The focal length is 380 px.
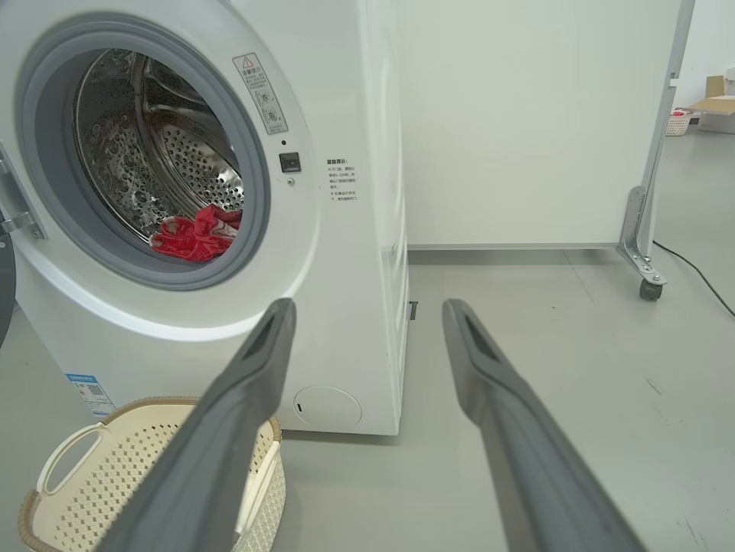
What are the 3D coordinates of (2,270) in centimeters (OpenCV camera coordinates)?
(-45.4, -0.7, 43.8)

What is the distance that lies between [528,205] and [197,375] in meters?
0.833

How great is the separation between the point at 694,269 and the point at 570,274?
310 millimetres

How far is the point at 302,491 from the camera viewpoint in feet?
1.774

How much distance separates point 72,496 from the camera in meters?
0.443

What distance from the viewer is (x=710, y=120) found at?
2.192 metres

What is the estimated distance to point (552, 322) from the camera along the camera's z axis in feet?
2.765

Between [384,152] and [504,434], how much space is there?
0.384 metres

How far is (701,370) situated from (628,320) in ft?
0.541

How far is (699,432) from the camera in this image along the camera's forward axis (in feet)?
1.916

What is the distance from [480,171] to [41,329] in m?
0.922

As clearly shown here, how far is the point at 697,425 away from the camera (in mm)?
596

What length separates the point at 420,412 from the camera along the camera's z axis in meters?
0.654

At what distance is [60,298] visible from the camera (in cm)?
51.1

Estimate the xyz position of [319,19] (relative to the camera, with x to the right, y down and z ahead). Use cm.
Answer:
(-4.1, -21.8, 31.5)

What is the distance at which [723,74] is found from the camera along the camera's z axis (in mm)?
2190

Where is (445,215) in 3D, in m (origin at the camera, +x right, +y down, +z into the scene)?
(0.203, -0.159, 0.997)

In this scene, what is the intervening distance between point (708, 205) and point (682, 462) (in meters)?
1.166

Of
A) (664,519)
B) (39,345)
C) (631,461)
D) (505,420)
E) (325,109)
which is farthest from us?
(39,345)

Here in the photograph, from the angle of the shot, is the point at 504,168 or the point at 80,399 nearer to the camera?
the point at 80,399

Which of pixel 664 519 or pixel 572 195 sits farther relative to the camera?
pixel 572 195

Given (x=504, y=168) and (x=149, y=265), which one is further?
(x=504, y=168)

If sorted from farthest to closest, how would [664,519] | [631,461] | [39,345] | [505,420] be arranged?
1. [39,345]
2. [631,461]
3. [664,519]
4. [505,420]
